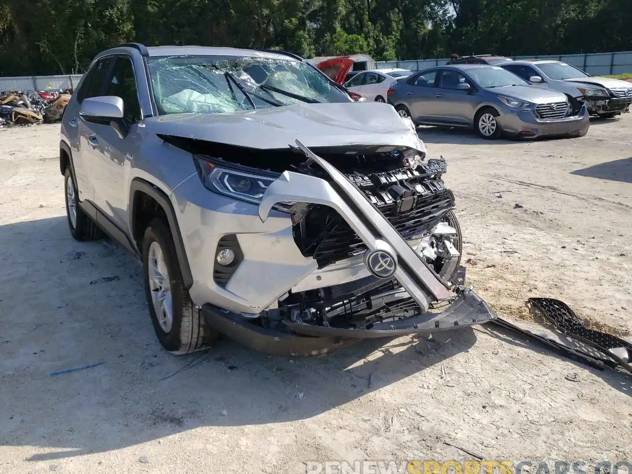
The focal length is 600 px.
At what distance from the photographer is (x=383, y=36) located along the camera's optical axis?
5492 cm

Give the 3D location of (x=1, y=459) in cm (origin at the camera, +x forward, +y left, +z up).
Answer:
(287, 150, -106)

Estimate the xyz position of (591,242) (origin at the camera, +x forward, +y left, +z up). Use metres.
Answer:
(5.65, -2.60, -0.05)

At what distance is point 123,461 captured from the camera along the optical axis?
2.84 metres

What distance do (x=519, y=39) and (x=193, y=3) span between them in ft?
91.0

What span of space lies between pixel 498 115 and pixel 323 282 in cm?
1013

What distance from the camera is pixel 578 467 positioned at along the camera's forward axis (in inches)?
107

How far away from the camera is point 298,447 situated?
2.92 metres

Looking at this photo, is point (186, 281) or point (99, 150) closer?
point (186, 281)

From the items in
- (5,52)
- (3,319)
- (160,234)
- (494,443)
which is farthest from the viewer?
(5,52)

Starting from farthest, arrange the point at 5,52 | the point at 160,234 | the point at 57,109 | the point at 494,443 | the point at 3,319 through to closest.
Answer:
1. the point at 5,52
2. the point at 57,109
3. the point at 3,319
4. the point at 160,234
5. the point at 494,443

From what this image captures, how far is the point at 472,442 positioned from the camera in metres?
2.89

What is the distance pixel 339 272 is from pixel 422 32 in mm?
59429

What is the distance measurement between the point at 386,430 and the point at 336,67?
23205 mm

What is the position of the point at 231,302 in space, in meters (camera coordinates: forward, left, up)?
(3.11, 0.44, -0.34)

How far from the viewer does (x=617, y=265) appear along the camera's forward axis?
5.04m

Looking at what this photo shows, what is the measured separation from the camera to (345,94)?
4.98 m

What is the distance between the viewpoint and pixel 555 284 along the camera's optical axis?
15.5 feet

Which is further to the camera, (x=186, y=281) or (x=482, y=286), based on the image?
(x=482, y=286)

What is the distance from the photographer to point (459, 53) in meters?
55.9

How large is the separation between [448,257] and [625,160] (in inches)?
277

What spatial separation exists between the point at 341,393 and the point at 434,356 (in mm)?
703
